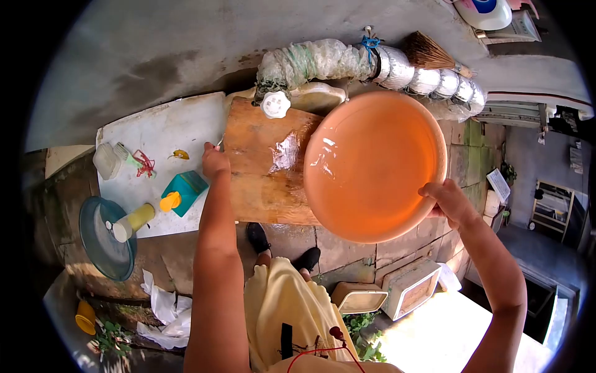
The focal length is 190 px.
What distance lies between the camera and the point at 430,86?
1.029 feet

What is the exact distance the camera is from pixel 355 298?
1407mm

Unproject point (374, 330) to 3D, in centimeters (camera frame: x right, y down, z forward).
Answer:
(55.4, 126.0, 132.4)

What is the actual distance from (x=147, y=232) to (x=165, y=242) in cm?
46.8

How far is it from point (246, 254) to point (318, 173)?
0.76m

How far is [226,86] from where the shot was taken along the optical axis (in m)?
0.50

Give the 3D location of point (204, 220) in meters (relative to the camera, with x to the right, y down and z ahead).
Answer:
(-0.190, 0.052, 0.294)

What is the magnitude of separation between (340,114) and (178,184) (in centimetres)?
45.8

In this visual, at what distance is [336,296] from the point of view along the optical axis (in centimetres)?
117.1

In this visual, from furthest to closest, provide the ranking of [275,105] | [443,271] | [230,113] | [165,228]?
[443,271] → [165,228] → [230,113] → [275,105]

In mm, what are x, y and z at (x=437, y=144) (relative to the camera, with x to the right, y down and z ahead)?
(236, -88, 299)

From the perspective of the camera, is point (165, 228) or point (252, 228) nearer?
point (165, 228)

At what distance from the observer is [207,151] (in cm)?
42.6

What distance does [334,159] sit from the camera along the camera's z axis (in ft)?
1.79

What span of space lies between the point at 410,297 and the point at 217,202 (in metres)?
1.89

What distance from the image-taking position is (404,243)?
1525 mm

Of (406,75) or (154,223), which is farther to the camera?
(154,223)

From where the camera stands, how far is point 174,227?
1.733 feet

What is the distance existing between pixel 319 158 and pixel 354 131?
0.414 ft

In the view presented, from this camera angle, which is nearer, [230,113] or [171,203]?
[171,203]

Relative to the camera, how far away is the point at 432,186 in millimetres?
286

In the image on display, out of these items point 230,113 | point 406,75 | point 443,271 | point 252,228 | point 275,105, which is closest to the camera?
point 275,105

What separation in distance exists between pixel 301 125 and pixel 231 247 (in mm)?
400
